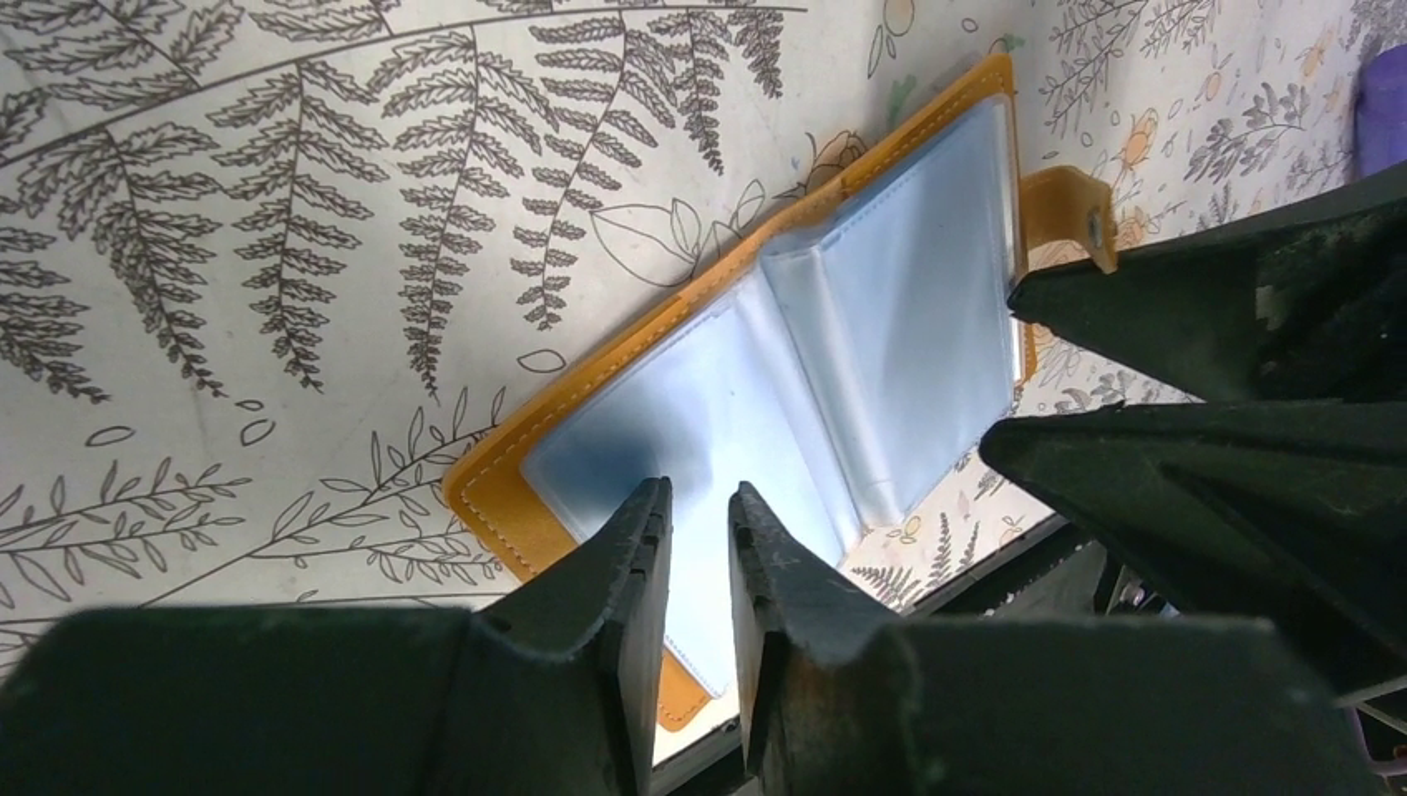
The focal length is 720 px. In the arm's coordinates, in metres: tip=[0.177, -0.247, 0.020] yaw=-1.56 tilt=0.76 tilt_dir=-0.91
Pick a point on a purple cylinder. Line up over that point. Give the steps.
Purple cylinder: at (1374, 123)
Going straight down, the gripper lands at: (680, 483)
Offset right in the picture ≈ 0.400 m
Offset up in the picture ≈ 0.060 m
Picture right, in the arm's axes = (cos(yaw), sin(yaw)) = (cos(-1.56), sin(-1.56)) = (0.011, -1.000)
Picture up, in the arm's axes = (-sin(yaw), cos(yaw)) = (1.000, 0.011)
Move = offset right * picture right + offset up * picture up = 0.400 * (0.011, -1.000) + 0.060 * (1.000, 0.011) = (0.064, -0.399) m
Goal = tip + move = (0.177, -0.247) + (0.064, -0.399) = (0.241, -0.646) m
Length of the move = sqrt(0.064^2 + (-0.399)^2) = 0.404 m
Already lined up (within 0.02 m)? 0.404 >= 0.02, so no
